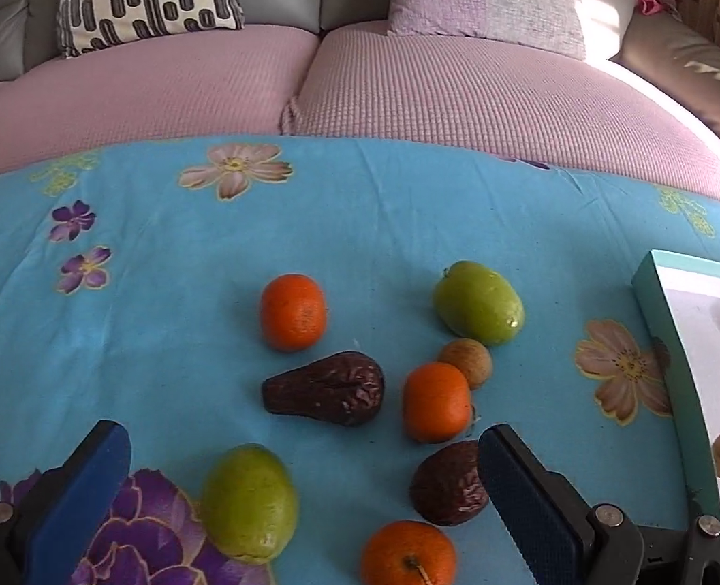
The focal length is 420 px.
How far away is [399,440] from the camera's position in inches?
7.26

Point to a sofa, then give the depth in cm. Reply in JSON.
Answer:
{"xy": [225, 108], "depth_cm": 42.7}

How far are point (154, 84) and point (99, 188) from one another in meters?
0.258

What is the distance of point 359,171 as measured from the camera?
0.316m

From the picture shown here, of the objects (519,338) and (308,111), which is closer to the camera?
(519,338)

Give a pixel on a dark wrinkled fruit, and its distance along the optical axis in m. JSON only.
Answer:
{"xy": [447, 484], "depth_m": 0.146}

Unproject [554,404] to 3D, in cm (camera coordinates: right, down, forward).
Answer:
(10.4, 5.8, 19.9)

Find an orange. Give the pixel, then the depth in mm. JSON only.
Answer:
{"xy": [407, 564], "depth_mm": 126}

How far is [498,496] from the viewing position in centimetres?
9.5

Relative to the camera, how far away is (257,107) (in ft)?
1.460

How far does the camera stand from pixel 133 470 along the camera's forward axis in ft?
0.520

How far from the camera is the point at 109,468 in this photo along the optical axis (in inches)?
3.23

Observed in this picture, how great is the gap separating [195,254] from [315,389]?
13.0 centimetres

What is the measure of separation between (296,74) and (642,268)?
1.768 ft

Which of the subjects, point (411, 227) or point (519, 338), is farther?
point (411, 227)

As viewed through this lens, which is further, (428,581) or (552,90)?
(552,90)

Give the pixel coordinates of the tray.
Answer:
(661, 312)

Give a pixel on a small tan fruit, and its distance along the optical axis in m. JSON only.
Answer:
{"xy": [465, 361], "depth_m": 0.195}

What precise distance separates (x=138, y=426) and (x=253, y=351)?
7.1 cm

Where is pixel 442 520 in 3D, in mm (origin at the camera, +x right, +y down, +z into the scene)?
(35, 88, 145)

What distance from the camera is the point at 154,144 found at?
33.5 cm

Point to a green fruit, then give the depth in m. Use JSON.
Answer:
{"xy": [249, 503], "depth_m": 0.133}

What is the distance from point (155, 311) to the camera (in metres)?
0.219
